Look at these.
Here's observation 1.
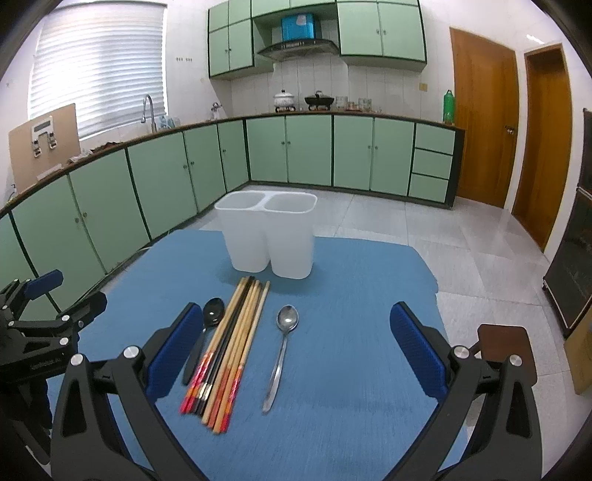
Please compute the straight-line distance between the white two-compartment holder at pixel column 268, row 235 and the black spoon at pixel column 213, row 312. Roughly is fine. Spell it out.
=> Fourteen centimetres
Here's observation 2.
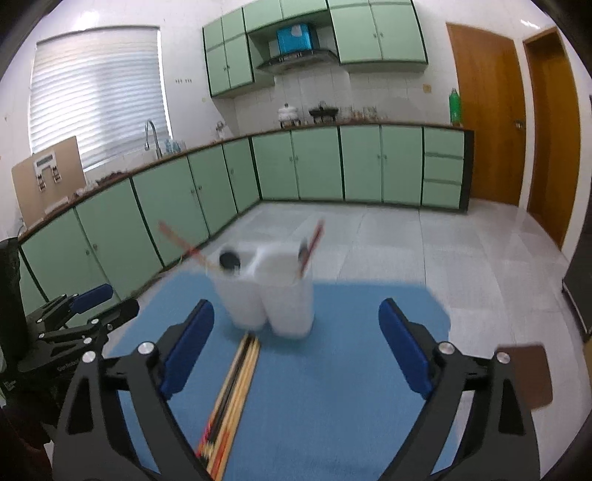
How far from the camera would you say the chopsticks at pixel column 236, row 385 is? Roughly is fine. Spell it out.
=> Twenty-six centimetres
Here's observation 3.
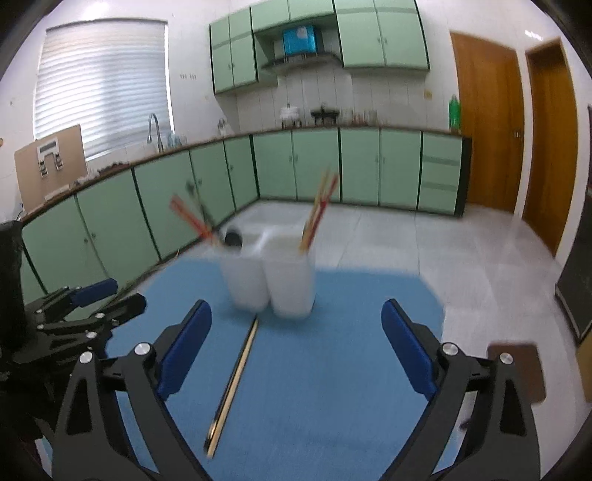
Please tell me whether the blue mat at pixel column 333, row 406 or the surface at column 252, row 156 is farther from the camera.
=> The surface at column 252, row 156
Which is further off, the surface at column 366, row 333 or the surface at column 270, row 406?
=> The surface at column 366, row 333
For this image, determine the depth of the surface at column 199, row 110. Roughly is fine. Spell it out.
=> Two hundred two centimetres
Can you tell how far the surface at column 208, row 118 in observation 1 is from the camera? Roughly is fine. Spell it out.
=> Two hundred twenty-one centimetres
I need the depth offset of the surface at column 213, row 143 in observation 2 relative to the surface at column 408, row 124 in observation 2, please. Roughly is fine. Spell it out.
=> Twenty-five centimetres
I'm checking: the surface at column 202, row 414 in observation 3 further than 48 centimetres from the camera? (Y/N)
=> N
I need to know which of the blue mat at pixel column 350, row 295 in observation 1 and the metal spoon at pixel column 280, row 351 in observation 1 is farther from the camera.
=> The blue mat
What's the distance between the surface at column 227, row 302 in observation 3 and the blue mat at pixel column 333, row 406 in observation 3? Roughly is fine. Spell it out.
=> Twenty-six centimetres
